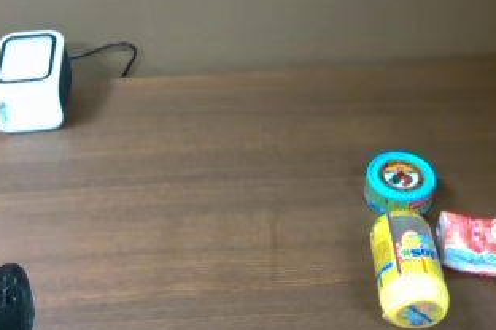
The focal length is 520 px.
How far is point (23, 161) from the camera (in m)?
0.62
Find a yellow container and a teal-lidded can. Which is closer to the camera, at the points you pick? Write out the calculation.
Yellow container: at (406, 260), depth ≈ 43.4 cm
Teal-lidded can: at (399, 173), depth ≈ 55.3 cm
Depths: 43.4 < 55.3
Closer to the camera: yellow container
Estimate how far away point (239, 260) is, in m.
0.50
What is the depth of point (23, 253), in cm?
51.3
